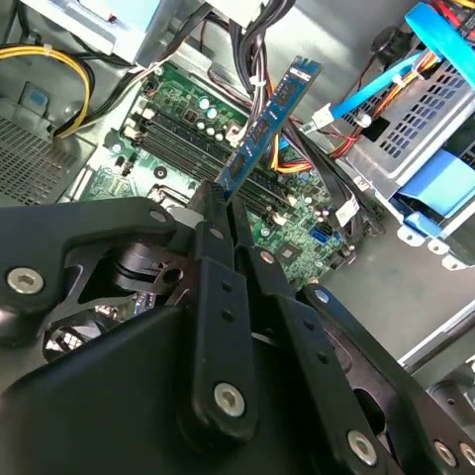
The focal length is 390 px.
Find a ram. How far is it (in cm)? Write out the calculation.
Position in the image: (272, 118)
Endpoints: (224, 189), (310, 60)
Span in the image = sqrt((310 - 224)**2 + (189 - 60)**2) = 155 px
True span ~ 6.0 cm
Distance = focal length * true span / span in the image = 390 * 6.0 / 155 = 15.1 cm
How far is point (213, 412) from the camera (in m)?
0.062
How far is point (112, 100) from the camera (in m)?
0.316
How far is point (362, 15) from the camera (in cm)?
30.1
